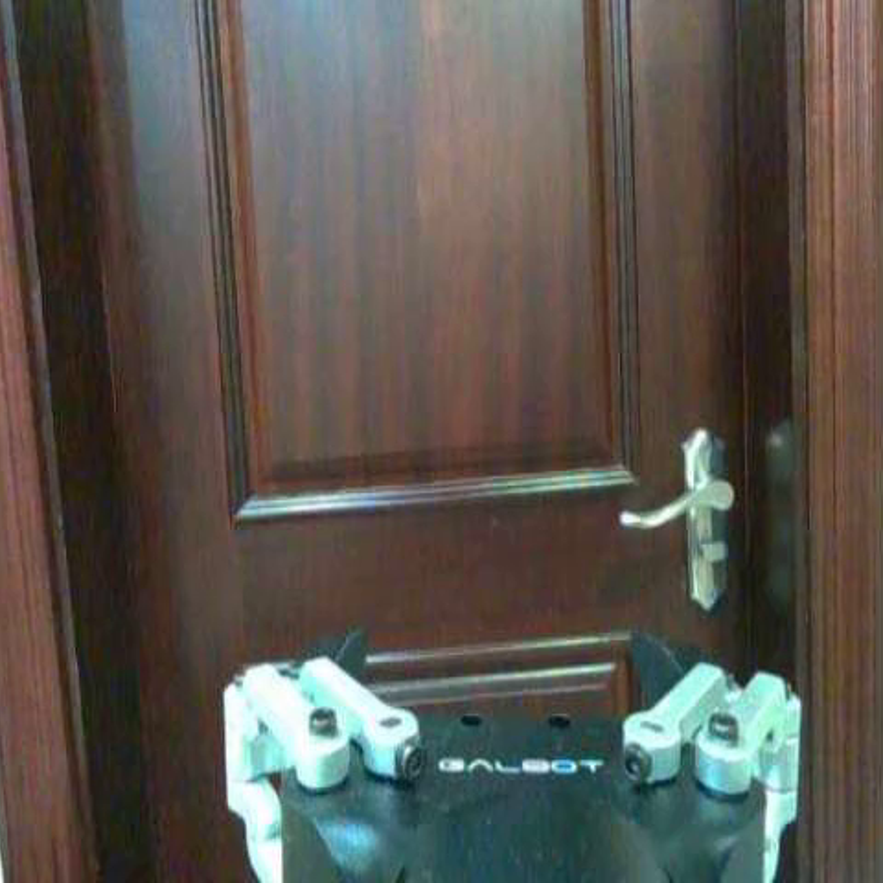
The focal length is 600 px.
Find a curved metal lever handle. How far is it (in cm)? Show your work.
Position in the image: (714, 495)
Edges: (620, 520), (732, 492)
Size in pixels = √((732 - 620)² + (520 - 492)²) = 115 px
True size ≈ 11.5 cm
Distance = focal length × true size / size in pixels = 600 × 11.5 / 115 = 60.0 cm
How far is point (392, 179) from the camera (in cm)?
62.8
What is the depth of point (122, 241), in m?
0.622
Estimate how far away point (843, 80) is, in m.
0.516
